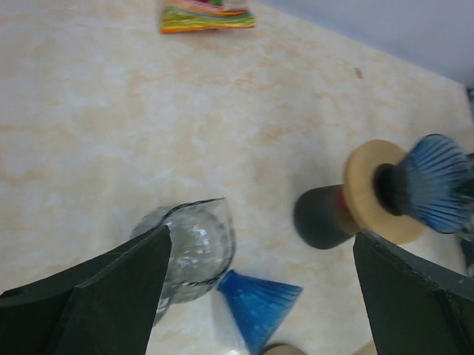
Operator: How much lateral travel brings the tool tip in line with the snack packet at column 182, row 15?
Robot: left: 110 mm
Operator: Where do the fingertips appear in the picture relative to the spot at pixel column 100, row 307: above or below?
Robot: above
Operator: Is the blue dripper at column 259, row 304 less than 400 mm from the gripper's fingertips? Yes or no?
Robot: yes
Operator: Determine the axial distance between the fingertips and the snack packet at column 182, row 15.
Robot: 391 mm
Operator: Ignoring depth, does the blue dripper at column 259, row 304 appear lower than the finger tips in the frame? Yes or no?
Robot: yes
